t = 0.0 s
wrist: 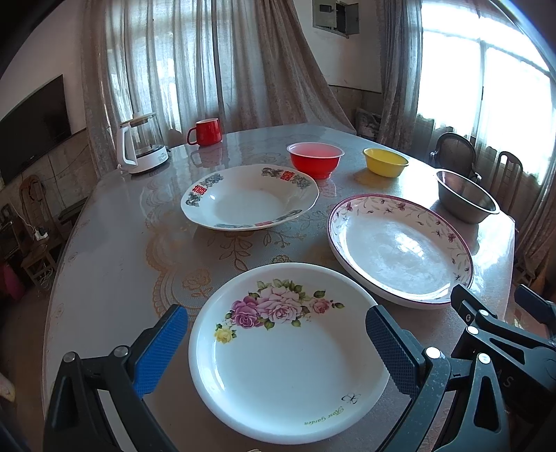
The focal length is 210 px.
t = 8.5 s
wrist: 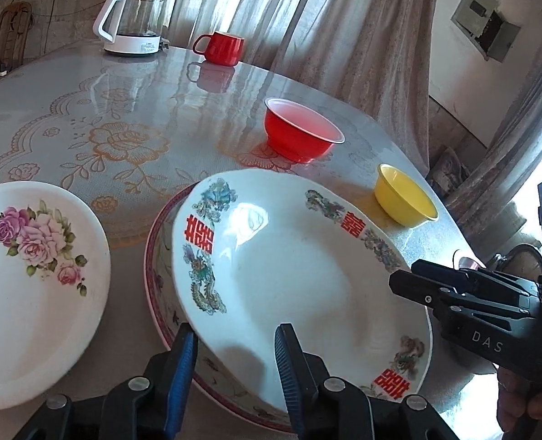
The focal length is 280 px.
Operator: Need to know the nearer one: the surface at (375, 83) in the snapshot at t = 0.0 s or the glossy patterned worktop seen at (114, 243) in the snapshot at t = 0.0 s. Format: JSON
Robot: {"value": "glossy patterned worktop seen at (114, 243) in the snapshot at t = 0.0 s"}
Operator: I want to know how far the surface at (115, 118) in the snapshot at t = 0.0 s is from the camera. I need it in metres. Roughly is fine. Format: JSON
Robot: {"value_m": 1.11}
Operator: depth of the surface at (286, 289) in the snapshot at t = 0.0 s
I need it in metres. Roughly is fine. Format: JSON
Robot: {"value_m": 0.20}
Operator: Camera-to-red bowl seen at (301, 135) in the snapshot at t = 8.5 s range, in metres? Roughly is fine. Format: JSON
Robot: {"value_m": 0.32}
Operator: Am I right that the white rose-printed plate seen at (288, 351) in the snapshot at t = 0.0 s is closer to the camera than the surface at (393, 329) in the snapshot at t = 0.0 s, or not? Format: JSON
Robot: {"value": false}
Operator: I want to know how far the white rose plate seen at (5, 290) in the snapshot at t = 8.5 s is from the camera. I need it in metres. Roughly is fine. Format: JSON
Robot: {"value_m": 0.10}
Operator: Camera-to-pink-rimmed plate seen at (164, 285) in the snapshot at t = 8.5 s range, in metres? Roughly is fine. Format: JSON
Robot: {"value_m": 0.12}
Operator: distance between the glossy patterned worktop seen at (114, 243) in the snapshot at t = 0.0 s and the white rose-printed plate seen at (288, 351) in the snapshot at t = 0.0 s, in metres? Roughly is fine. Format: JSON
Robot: {"value_m": 0.30}
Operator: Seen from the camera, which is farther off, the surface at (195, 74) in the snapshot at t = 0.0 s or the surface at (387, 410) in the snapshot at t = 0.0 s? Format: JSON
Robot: {"value": "surface at (195, 74) in the snapshot at t = 0.0 s"}
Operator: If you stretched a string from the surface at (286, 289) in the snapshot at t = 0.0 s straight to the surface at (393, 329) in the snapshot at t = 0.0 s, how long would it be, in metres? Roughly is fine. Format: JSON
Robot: {"value_m": 0.13}
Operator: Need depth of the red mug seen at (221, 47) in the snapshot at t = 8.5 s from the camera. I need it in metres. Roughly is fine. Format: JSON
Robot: {"value_m": 0.59}
